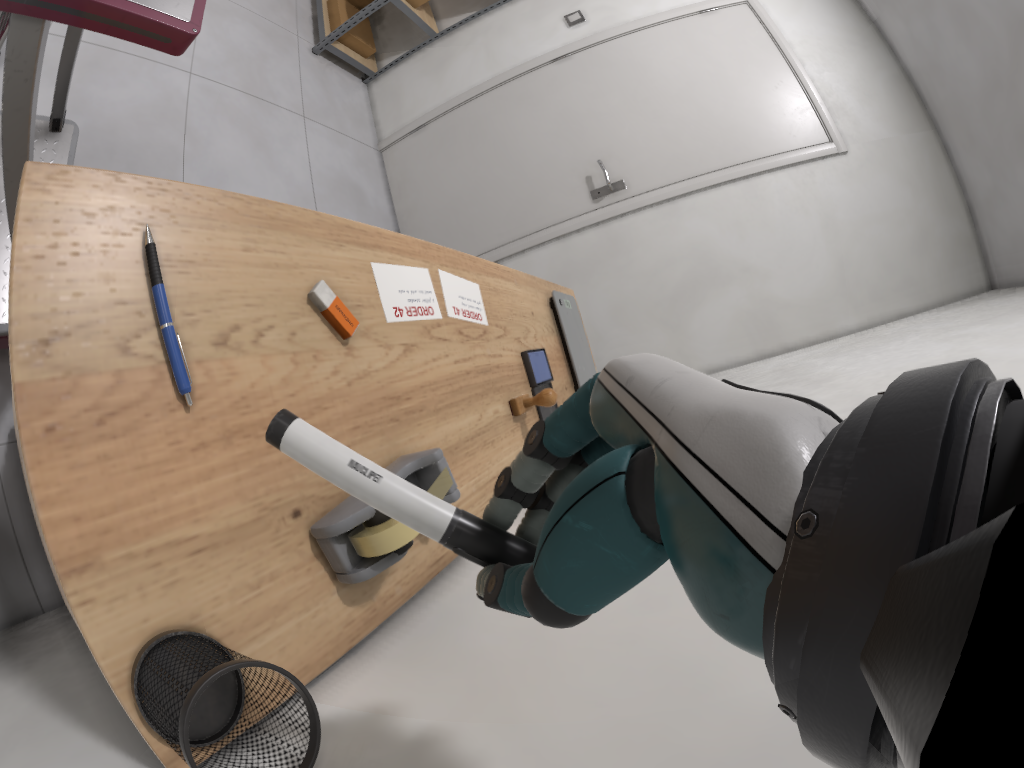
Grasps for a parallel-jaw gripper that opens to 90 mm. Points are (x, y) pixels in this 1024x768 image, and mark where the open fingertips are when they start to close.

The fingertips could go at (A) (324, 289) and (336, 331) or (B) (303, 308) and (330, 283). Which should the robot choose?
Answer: B

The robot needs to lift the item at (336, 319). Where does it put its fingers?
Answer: [[300, 284], [357, 338]]

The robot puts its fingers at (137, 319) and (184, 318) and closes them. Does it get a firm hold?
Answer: Yes

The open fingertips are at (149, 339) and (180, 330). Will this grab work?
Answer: Yes

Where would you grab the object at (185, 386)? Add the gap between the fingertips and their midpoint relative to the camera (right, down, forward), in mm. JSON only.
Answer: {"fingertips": [[142, 319], [178, 311]], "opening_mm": 31, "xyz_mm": [-248, -48, 232]}

